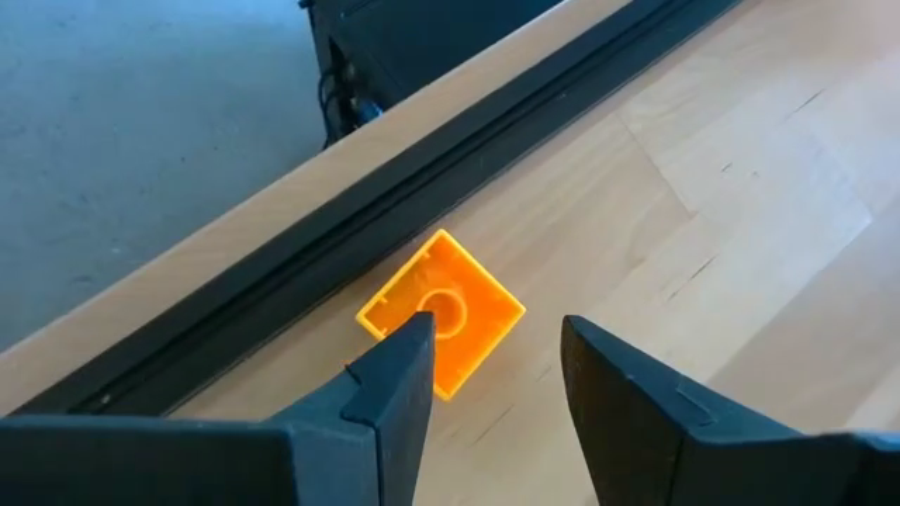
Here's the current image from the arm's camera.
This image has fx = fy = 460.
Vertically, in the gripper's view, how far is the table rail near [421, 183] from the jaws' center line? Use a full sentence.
In the wrist view, the vertical jog that puts the tool tip in line with the table rail near [421, 183] is 3.1 cm up.

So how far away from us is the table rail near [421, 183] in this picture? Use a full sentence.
Looking through the camera, the table rail near [421, 183] is about 13.1 cm away.

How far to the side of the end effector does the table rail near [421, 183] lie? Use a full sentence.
Compared with the fingertips, the table rail near [421, 183] sits off to the side by 2.0 cm to the left.

